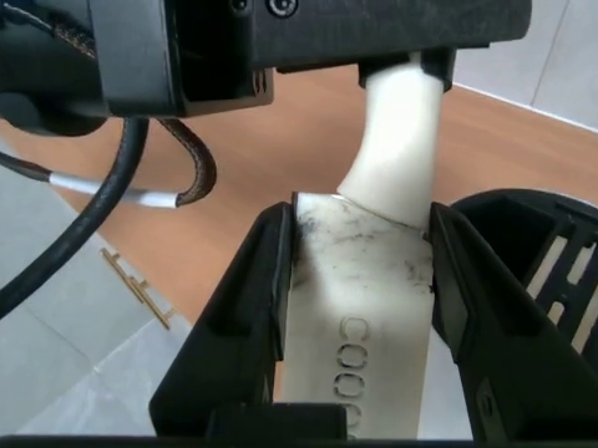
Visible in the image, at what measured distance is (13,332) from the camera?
3.347 feet

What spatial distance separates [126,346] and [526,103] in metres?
1.246

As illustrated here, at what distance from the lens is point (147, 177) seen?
2.249 ft

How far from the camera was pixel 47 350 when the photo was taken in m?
1.112

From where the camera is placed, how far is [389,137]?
122 mm

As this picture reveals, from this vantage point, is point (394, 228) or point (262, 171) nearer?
point (394, 228)

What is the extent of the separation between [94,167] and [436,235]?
74.1cm

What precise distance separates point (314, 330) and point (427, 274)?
38mm

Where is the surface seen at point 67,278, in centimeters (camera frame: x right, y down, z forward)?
(-56.7, 13.4, 105.3)

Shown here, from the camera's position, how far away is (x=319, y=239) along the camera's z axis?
12.4 centimetres

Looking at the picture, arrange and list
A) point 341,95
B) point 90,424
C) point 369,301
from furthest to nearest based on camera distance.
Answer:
1. point 90,424
2. point 341,95
3. point 369,301

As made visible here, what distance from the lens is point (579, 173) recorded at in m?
0.562

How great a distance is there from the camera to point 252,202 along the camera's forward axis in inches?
24.38

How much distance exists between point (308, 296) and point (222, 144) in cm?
65.3

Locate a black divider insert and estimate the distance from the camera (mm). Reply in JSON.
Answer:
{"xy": [586, 298], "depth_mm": 215}

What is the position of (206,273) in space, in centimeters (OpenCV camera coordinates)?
(-11.7, 6.4, 53.5)

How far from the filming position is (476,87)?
69.0 cm

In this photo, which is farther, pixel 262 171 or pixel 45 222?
pixel 45 222
